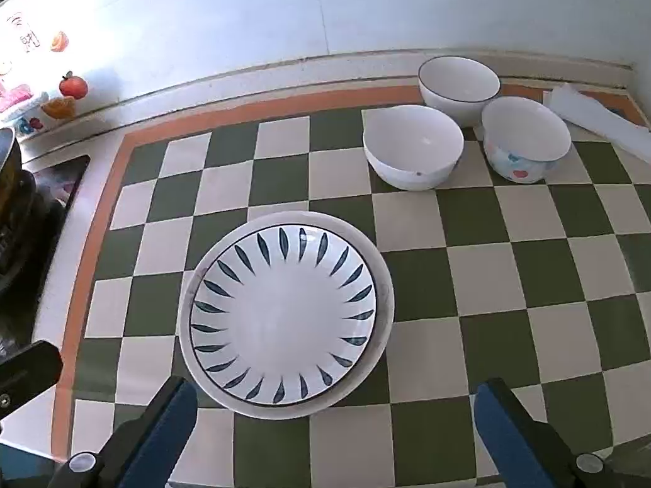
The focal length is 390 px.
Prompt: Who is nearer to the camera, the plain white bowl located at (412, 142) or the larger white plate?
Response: The nearer one is the larger white plate.

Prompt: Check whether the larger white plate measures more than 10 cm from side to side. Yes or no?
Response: yes

